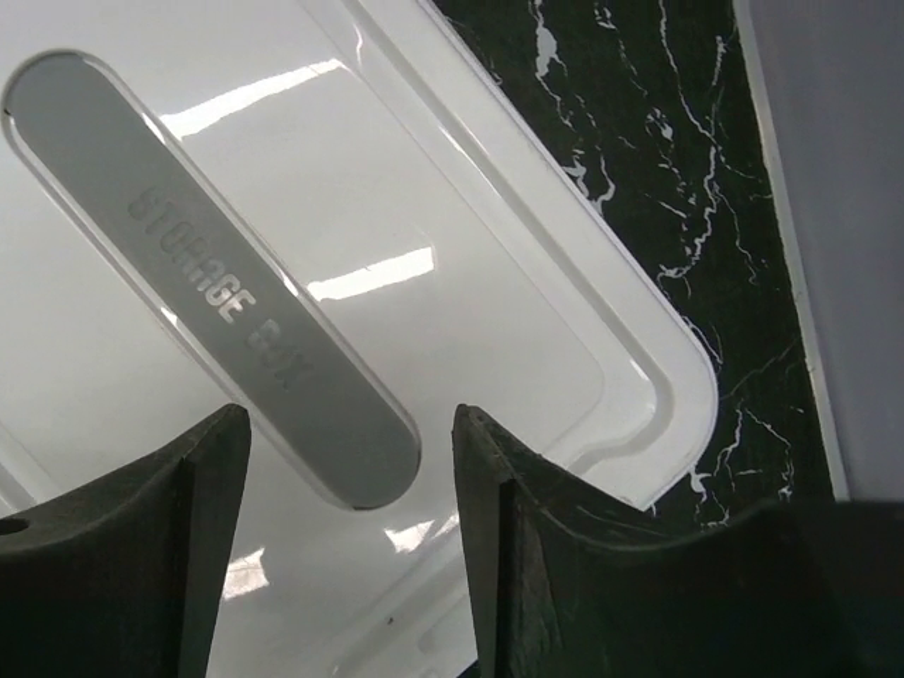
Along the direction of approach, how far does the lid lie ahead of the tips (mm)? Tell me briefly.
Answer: 65 millimetres or so.
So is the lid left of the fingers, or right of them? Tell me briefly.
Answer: Left, I think.
